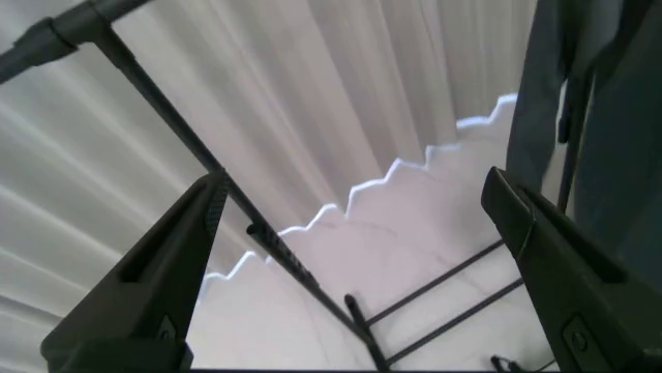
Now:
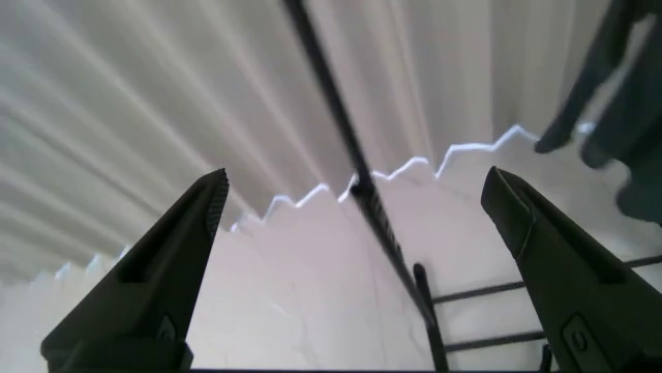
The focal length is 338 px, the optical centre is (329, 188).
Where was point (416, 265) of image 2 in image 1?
[346, 297]
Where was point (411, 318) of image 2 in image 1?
[353, 346]
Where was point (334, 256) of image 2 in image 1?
[273, 313]
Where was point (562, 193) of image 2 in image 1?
[443, 203]
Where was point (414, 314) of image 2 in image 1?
[355, 342]
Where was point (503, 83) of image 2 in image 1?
[372, 129]
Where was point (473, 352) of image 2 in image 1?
[411, 357]
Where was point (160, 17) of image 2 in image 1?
[60, 131]
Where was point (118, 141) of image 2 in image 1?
[25, 258]
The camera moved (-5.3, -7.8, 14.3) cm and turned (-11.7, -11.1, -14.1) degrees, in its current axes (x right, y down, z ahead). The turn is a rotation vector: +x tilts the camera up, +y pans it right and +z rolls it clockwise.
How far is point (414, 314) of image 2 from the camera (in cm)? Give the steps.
In image 1: (355, 342)
Lens distortion: small
Without the rotation = (355, 342) rotated by (11.7, 11.1, 14.1) degrees = (389, 277)
Disparity in y = 277 - 314 = -37 px
Pixels from centre = 277 - 188 = 89 px
Depth = (focal length × move down - pixels from centre × move ahead) / disparity = (338 × (-7.8) - 89 × 14.3) / (-37) = (-2636.4 - 1272.7) / (-37) = -3909.1 / (-37) = 105.7 cm
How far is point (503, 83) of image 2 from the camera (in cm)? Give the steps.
In image 1: (372, 129)
Lens distortion: small
Without the rotation = (372, 129) rotated by (11.7, 11.1, 14.1) degrees = (469, 72)
Disparity in x = 469 - 503 = -34 px
Pixels from centre = 469 - 329 = 140 px
Depth = (focal length × move right - pixels from centre × move ahead) / disparity = (338 × (-5.3) - 140 × 14.3) / (-34) = (-1791.4 - 2002) / (-34) = -3793.4 / (-34) = 111.6 cm
